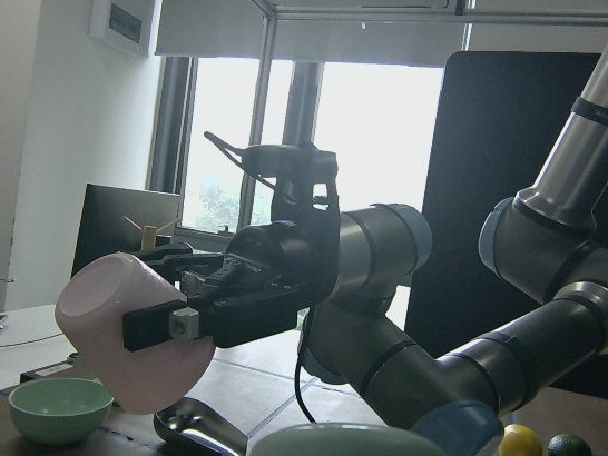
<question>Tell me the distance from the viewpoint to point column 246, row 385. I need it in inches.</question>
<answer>Approximately 40.5 inches.</answer>
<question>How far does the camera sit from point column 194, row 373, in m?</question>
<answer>It's 0.340 metres away.</answer>
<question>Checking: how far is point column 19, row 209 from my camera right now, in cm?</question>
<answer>The camera is 244.9 centimetres from point column 19, row 209.</answer>
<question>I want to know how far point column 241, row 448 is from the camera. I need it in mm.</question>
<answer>It's roughly 734 millimetres from the lens.</answer>
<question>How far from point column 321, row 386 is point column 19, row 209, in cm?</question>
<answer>Roughly 197.9 centimetres in a straight line.</answer>
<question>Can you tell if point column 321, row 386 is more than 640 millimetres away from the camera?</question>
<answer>yes</answer>
